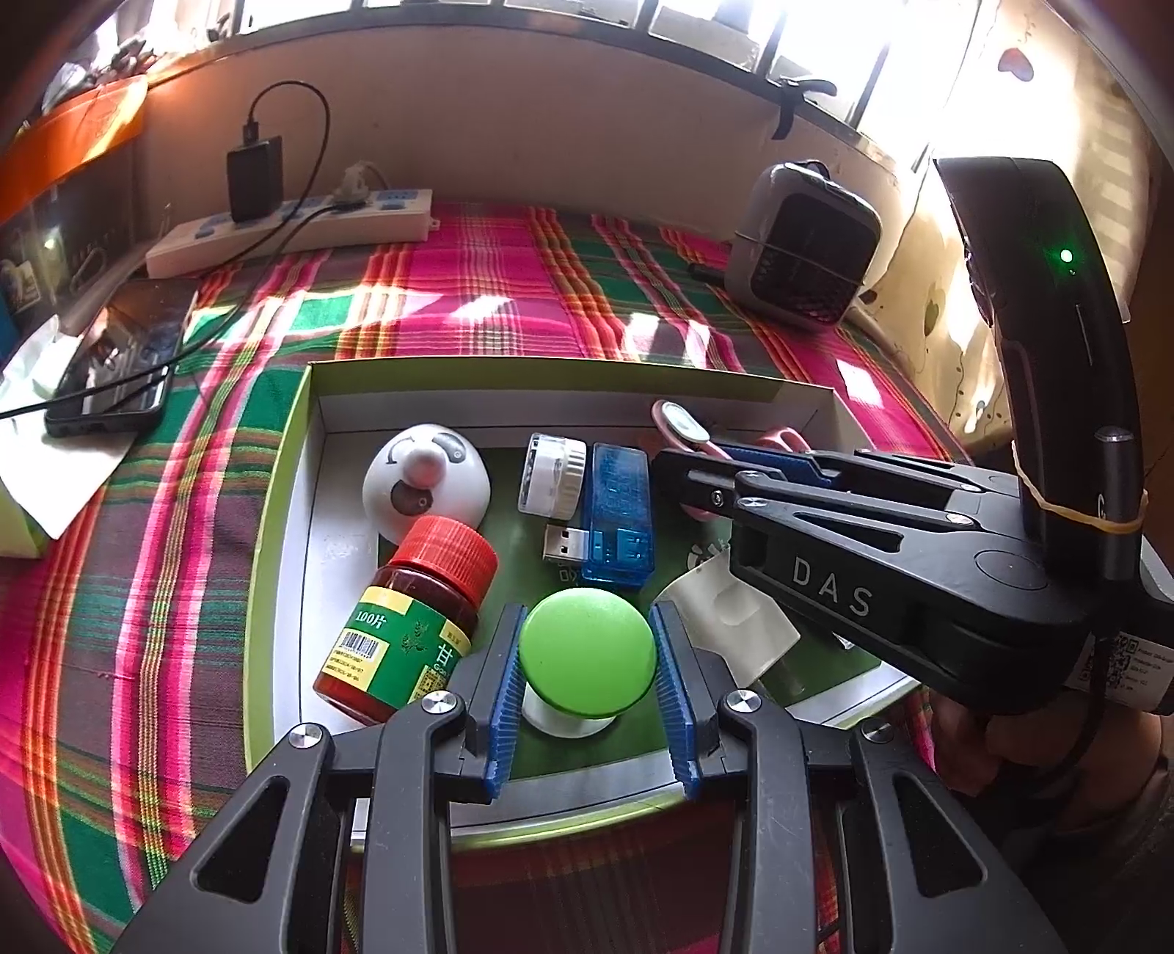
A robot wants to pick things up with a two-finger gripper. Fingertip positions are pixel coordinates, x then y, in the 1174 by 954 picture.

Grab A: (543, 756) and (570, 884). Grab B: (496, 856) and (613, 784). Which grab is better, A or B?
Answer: A

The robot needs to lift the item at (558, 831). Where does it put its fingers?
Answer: [[544, 772], [567, 868]]

